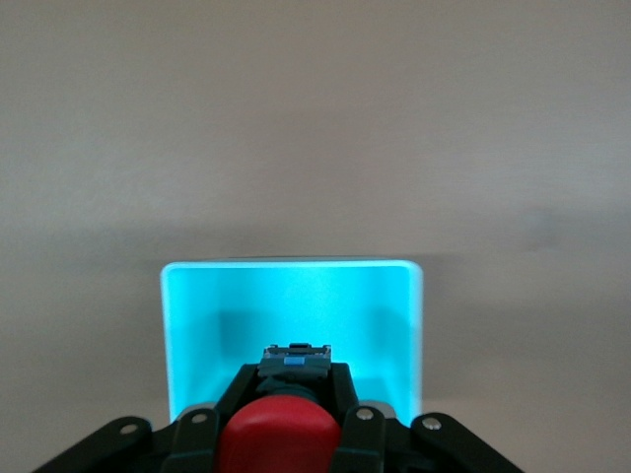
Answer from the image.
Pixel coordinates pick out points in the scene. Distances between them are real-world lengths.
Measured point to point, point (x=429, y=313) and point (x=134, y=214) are 23 cm apart.
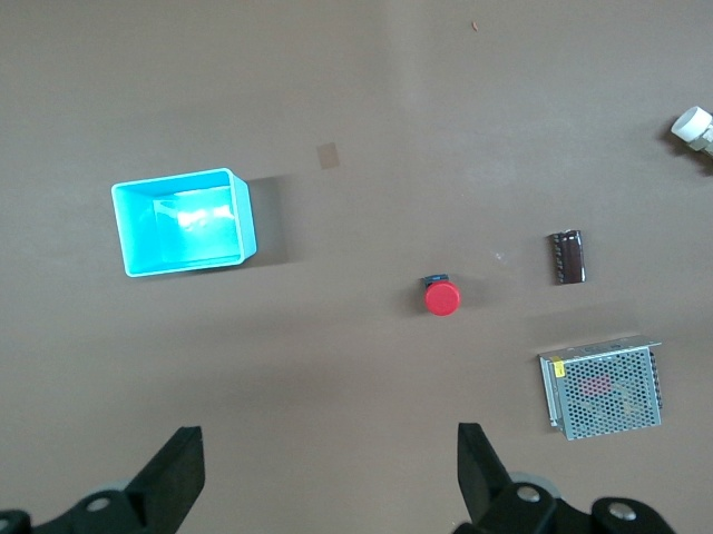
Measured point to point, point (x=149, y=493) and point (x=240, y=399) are 49 cm apart.
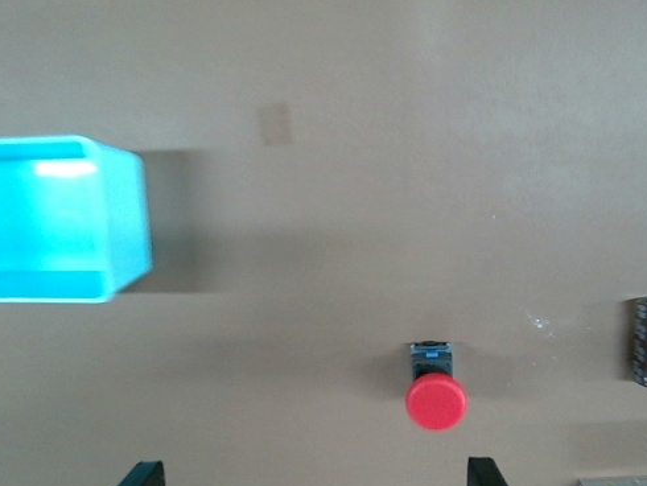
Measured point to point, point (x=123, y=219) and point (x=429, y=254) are 22 cm apart.
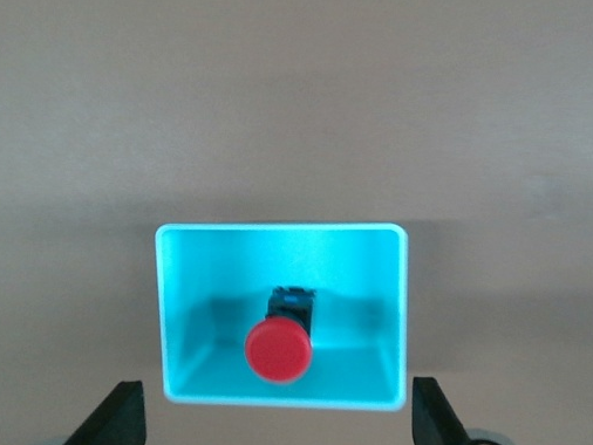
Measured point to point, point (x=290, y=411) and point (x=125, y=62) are 28 cm apart.
